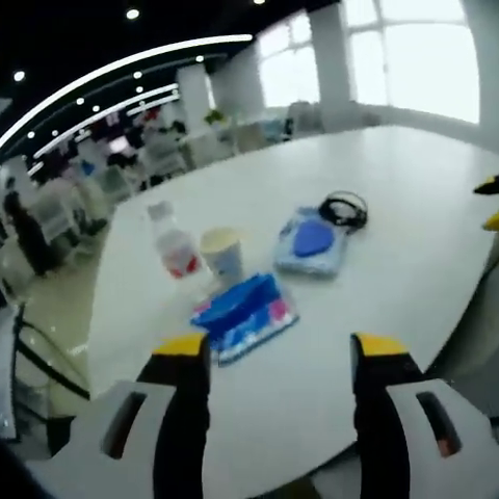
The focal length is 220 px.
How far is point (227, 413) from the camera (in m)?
0.193
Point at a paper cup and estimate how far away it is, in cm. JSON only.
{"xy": [220, 243], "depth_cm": 32.7}
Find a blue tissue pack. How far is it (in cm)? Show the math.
Position in the image: (311, 246)
Endpoints: (279, 236), (346, 245)
Size in pixels = √((346 - 279)² + (245 - 236)²) = 68 px
True size ≈ 13.1 cm
Distance = focal length · true size / size in pixels = 220 · 13.1 / 68 = 42.4 cm
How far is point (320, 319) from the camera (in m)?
0.287
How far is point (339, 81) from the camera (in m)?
2.324
